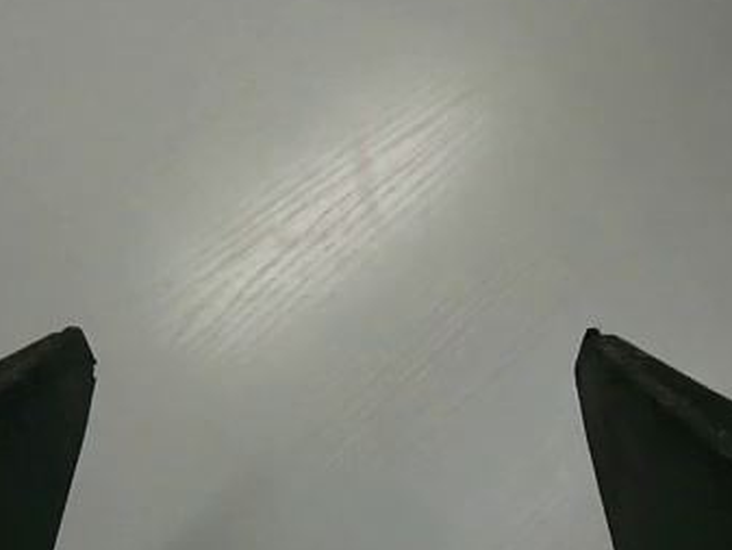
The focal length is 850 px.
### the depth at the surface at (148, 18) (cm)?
38.6 cm

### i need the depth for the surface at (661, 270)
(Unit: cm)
43.9 cm

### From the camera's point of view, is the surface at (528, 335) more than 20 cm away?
yes

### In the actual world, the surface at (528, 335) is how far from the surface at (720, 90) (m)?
0.185 m

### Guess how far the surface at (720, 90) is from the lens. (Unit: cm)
46.7 cm

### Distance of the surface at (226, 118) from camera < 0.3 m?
no

